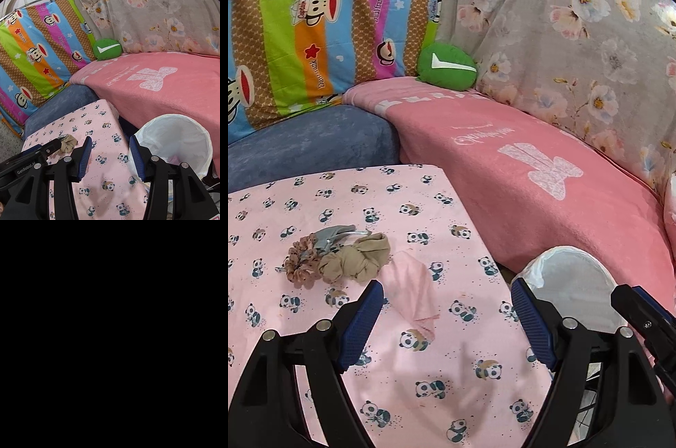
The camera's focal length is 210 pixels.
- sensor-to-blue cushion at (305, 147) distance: 49.7 cm
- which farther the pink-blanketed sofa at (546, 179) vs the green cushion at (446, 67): the green cushion
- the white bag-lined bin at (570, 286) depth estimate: 41.6 cm
